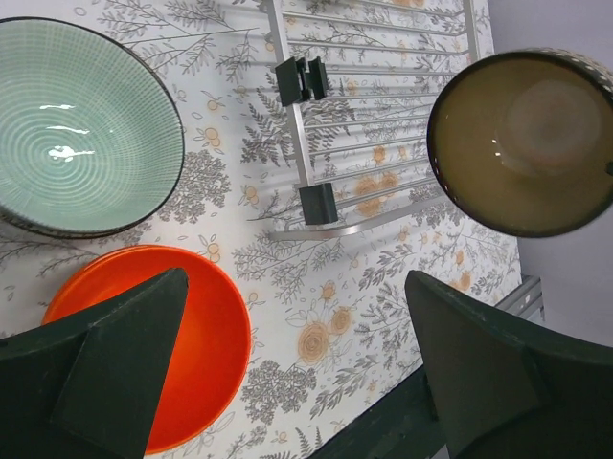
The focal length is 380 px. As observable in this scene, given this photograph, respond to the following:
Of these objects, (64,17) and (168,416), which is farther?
(64,17)

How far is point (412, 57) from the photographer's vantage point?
1.581 ft

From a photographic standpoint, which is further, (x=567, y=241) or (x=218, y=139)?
(x=567, y=241)

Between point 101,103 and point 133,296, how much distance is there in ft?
0.527

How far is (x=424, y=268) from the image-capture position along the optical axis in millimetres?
497

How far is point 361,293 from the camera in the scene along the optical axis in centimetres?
42.2

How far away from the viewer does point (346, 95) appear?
40.8 centimetres

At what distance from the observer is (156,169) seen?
231 millimetres

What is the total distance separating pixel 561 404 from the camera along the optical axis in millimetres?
62

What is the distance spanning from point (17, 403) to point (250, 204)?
0.914ft

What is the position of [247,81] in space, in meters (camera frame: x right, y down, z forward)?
(-0.046, -0.135, 0.333)

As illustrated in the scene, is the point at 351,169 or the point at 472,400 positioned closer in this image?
the point at 472,400

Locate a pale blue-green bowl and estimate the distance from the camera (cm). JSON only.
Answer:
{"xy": [77, 129], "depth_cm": 22.8}

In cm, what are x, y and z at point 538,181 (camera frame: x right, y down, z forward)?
(14.5, -3.1, 22.5)

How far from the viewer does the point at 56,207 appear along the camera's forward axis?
8.08 inches

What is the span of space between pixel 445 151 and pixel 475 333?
0.596ft

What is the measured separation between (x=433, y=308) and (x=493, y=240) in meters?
0.566

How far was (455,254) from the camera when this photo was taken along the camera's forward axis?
21.37 inches
